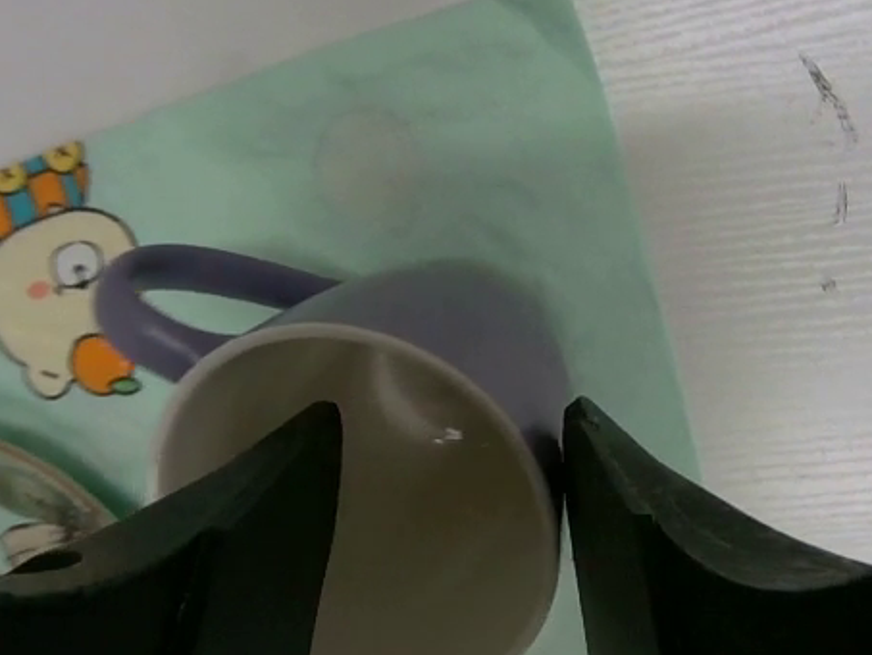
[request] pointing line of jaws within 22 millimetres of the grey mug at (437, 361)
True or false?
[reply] true
